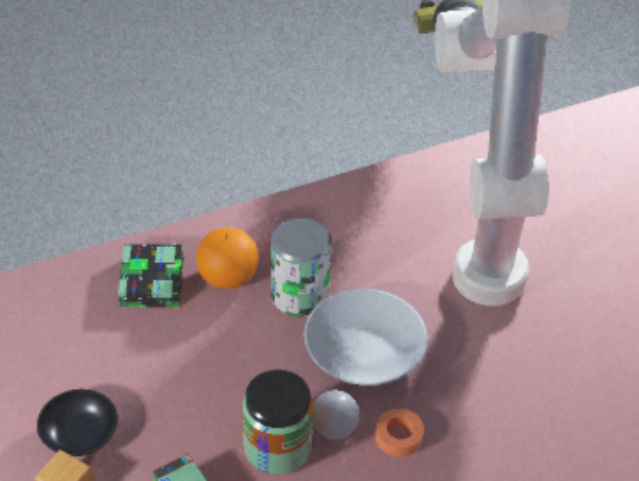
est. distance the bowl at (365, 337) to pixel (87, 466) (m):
0.39
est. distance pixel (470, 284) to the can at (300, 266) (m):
0.23
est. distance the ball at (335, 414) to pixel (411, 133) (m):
1.45
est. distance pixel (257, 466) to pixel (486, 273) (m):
0.39
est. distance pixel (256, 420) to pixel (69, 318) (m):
0.34
